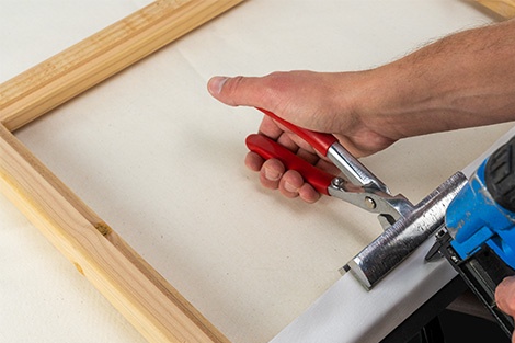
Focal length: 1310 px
The segment joining the red rubber grip at 289,161 and the canvas pliers at 329,183 has a length of 4.4 cm.
The canvas pliers appears at a camera distance of 104.1 cm.
The red rubber grip at 289,161 is at a depth of 106.5 cm.
